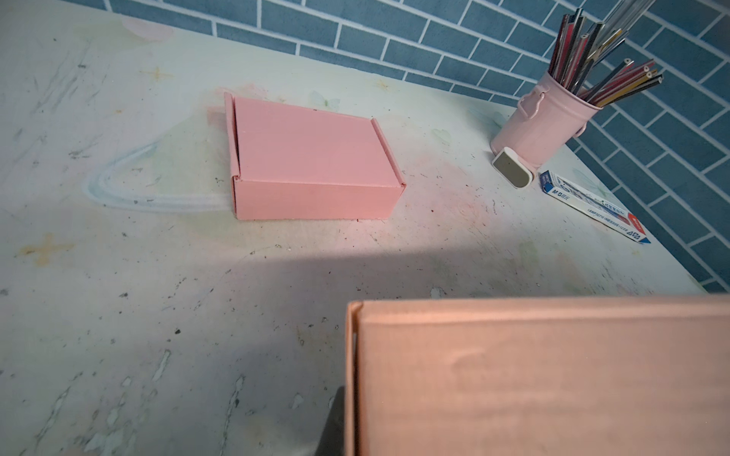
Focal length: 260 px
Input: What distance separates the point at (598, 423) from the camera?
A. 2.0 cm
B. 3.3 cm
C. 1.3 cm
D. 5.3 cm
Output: D
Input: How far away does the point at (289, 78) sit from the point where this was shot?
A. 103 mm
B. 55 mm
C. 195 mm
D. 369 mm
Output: D
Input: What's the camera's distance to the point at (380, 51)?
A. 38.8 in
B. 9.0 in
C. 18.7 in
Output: C
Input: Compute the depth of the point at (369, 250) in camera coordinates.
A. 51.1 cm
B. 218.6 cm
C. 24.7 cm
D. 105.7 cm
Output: C
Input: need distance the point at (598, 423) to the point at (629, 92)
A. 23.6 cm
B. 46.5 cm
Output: B
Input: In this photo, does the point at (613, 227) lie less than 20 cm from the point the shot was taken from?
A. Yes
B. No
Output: B
